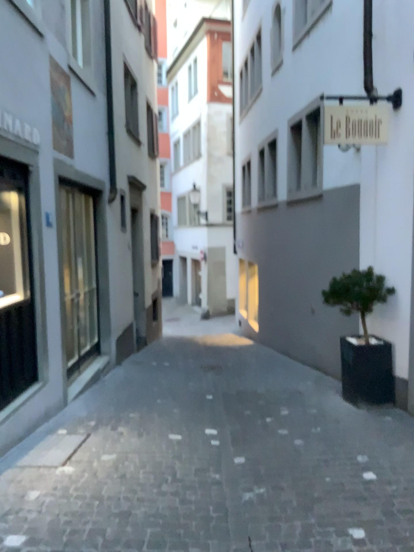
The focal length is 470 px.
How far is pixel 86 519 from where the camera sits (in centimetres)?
259

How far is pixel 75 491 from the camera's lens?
292 cm

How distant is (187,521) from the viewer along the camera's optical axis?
2.58m

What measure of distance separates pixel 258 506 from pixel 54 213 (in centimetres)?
340

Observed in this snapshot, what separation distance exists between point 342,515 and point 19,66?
14.2ft

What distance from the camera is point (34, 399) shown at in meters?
4.33

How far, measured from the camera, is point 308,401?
496 centimetres

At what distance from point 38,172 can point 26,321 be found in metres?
1.42

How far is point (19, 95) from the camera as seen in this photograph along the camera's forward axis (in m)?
4.14

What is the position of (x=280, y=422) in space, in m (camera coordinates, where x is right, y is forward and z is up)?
(0.69, 4.33, -1.42)

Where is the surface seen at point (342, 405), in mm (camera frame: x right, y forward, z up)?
(1391, 4742, -1377)

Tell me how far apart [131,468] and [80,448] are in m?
0.60

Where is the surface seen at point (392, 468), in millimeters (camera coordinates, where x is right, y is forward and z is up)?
(1286, 3217, -1366)

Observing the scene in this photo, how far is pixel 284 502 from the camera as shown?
2.80 m

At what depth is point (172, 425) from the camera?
4305mm

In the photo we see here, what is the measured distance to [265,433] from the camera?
4062 millimetres
